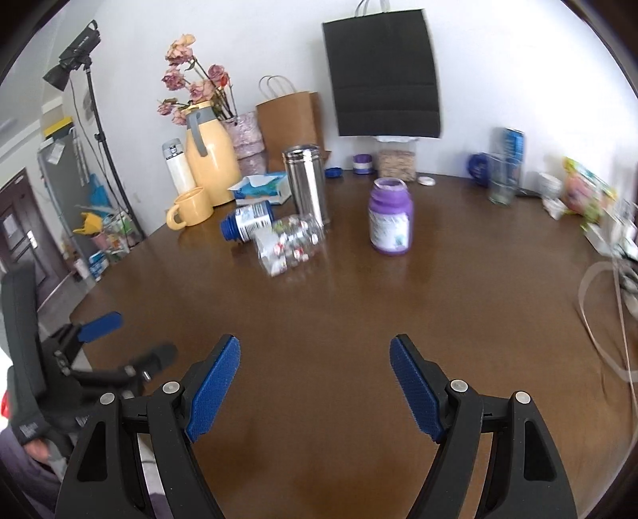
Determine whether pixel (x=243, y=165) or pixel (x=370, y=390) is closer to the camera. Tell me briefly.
Pixel (x=370, y=390) is closest.
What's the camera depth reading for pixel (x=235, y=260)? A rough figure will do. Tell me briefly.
42 centimetres or so.
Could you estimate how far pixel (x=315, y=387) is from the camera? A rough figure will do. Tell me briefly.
22 centimetres.
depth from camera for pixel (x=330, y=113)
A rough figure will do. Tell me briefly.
63 centimetres.
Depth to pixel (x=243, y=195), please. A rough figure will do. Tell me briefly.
Roughly 58 centimetres.
